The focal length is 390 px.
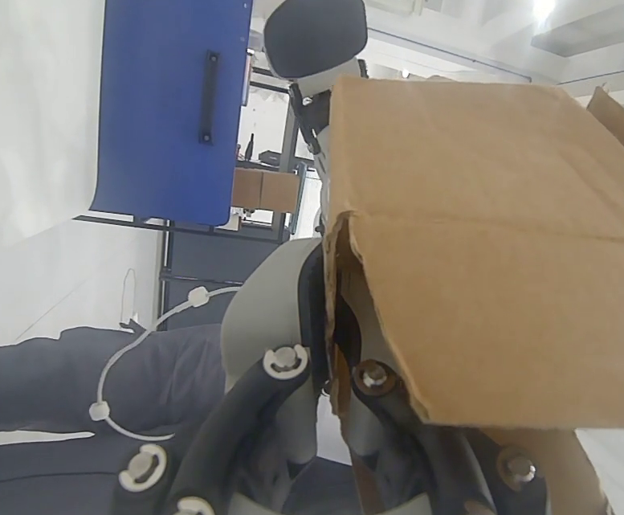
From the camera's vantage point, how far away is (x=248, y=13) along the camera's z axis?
0.622m

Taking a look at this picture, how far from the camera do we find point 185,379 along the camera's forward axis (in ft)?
2.535

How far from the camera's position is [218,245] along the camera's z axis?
14.269 feet

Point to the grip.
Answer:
(350, 367)

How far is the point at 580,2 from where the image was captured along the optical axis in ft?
14.747

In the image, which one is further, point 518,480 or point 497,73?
point 497,73

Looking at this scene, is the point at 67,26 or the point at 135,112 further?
the point at 135,112

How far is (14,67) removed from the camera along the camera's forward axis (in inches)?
12.70

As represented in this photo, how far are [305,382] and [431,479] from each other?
0.033m

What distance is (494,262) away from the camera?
8.8 cm

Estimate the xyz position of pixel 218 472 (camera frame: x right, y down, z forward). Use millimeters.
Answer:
(-17, 39, 68)

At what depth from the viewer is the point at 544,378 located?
7.2 cm

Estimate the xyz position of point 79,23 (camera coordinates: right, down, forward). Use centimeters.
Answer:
(-26.0, -26.1, 43.9)

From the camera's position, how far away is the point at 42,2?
352mm

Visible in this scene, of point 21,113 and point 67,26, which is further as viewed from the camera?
point 67,26

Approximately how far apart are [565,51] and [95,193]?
6.746 m

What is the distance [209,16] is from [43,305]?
1.850 meters

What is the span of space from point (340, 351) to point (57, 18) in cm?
46.0

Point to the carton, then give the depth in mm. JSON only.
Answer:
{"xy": [518, 239], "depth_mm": 92}
